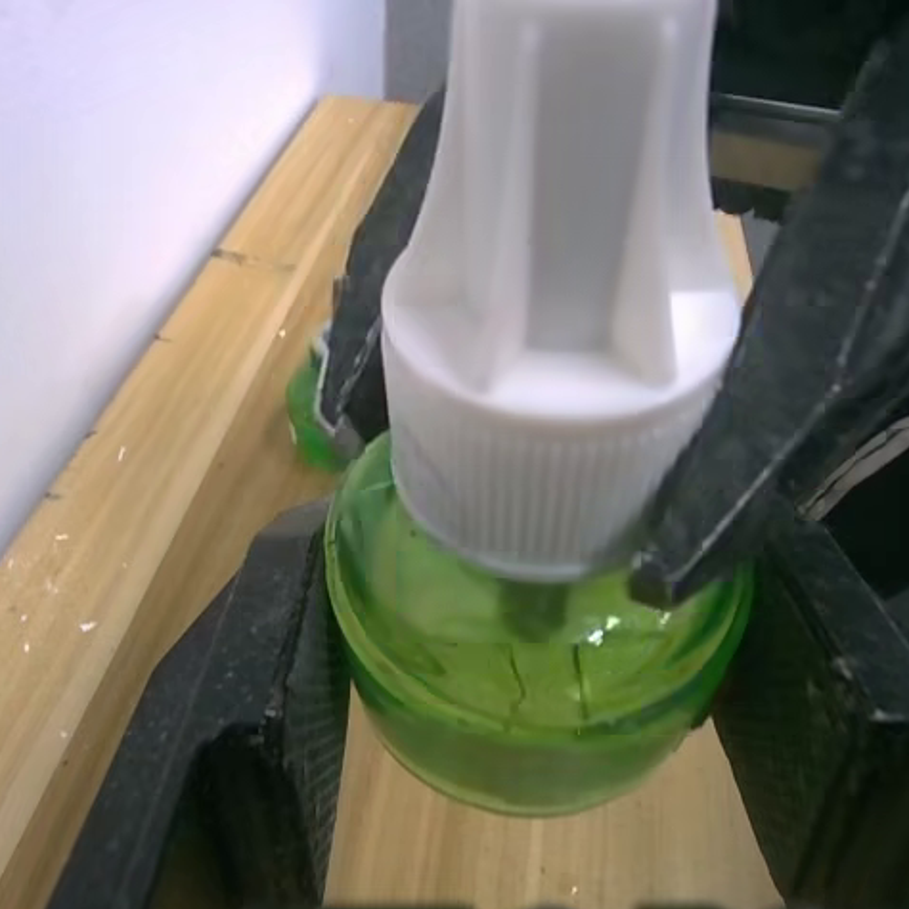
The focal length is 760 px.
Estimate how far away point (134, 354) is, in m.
0.351
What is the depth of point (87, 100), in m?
0.289
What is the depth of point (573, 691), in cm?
6.4
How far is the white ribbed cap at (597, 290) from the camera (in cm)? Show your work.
True size ≈ 2.6 cm
Edge pixels: (385, 290), (733, 290)
Apparent size = 733 − 385 = 348 px
Depth = focal length × true size ÷ apparent size = 760 × 2.6 ÷ 348 = 5.7 cm
